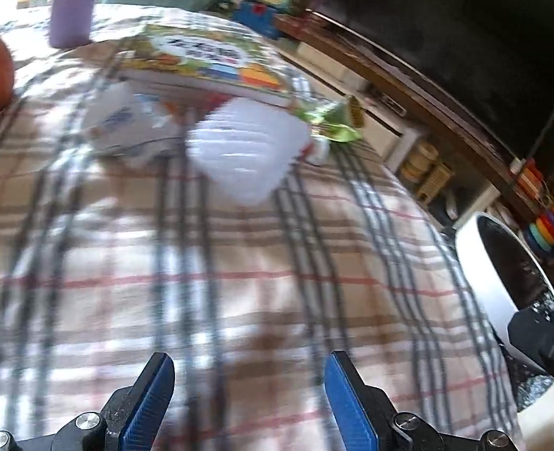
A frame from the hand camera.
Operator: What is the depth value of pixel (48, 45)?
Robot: 0.298 m.
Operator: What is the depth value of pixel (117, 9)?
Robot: 0.430 m.
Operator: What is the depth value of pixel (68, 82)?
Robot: 0.243 m.
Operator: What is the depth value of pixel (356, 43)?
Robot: 1.246 m.
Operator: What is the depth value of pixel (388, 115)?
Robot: 1.149 m.
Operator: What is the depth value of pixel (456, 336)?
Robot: 0.218 m.
